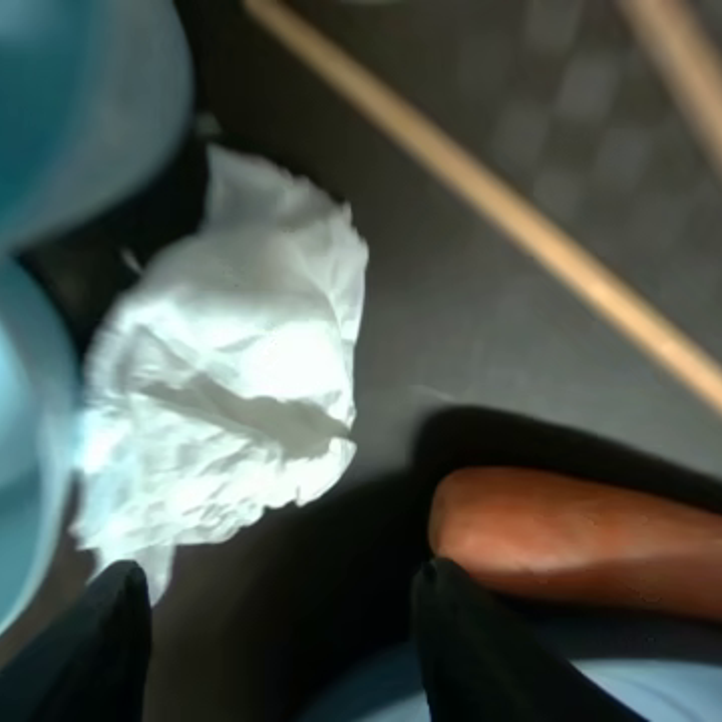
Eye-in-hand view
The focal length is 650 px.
**Question:** Distance, please: fingertips to the tissue. Measure in m. Leave out the unit.
**Answer:** 0.039

